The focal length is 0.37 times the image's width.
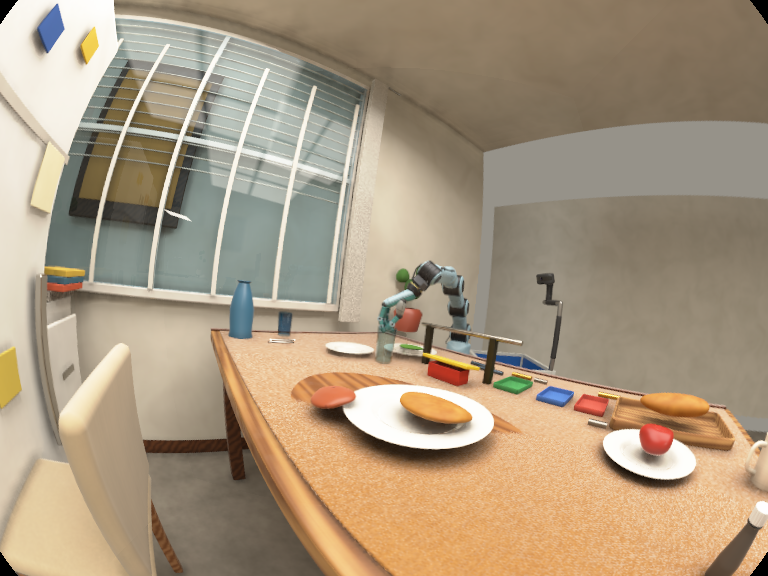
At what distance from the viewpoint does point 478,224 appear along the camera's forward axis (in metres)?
2.69

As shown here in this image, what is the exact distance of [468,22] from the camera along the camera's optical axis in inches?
42.69

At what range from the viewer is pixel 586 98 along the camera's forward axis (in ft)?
4.64

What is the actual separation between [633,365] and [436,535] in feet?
13.00

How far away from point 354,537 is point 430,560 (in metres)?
0.09

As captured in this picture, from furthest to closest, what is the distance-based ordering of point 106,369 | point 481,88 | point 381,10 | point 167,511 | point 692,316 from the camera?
point 692,316 > point 481,88 > point 381,10 > point 167,511 > point 106,369

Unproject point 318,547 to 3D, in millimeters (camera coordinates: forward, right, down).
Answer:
(200, -69, 273)

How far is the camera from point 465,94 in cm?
182.5

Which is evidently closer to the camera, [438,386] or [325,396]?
[325,396]

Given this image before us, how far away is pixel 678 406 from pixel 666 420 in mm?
94

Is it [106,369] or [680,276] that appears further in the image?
[680,276]

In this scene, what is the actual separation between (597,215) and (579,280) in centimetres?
97.6

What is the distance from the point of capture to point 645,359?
2384mm

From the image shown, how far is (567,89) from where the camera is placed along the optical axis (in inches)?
55.41

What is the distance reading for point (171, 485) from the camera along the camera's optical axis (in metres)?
0.84

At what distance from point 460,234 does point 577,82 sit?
5.597ft

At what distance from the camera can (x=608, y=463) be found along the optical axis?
12.49 inches

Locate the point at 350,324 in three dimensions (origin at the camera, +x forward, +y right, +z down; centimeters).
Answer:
(182.3, -22.0, 23.9)

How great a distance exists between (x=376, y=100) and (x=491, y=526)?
2155 mm

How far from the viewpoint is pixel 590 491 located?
10.17 inches

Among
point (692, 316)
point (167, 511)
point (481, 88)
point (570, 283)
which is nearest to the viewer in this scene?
point (167, 511)

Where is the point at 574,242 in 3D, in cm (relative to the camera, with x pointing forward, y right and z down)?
(334.8, 272.9, -65.2)

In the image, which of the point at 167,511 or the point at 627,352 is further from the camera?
the point at 627,352
